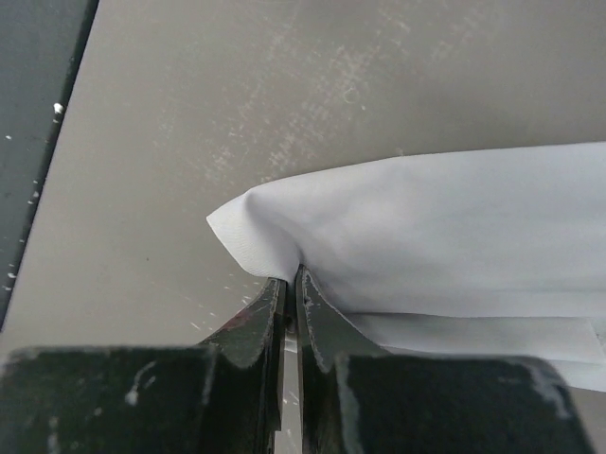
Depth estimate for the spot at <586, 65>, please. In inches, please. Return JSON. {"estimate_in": 4.3}
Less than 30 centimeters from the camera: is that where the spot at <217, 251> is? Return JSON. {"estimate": true}
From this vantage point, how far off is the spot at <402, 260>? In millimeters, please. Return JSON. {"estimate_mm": 137}
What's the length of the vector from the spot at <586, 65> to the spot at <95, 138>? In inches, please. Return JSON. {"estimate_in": 7.2}
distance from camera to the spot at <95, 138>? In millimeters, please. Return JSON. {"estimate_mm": 160}
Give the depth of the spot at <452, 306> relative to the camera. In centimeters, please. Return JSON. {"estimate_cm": 14.1}
